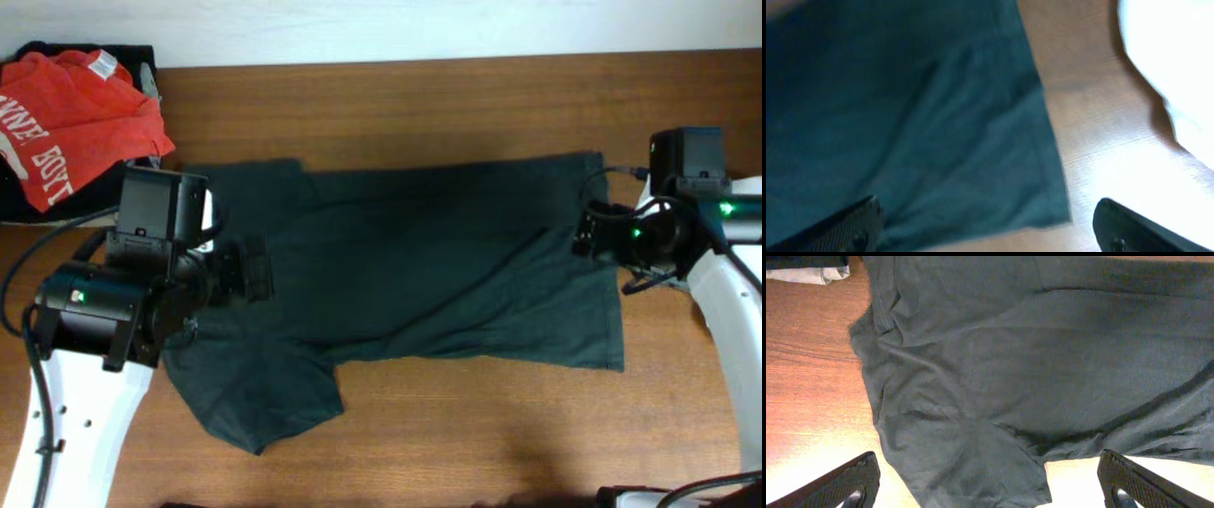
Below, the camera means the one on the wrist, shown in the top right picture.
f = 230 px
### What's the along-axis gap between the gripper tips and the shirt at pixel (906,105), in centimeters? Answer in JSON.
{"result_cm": 17.9}

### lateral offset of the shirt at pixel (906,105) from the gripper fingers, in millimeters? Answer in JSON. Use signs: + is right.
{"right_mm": -97}

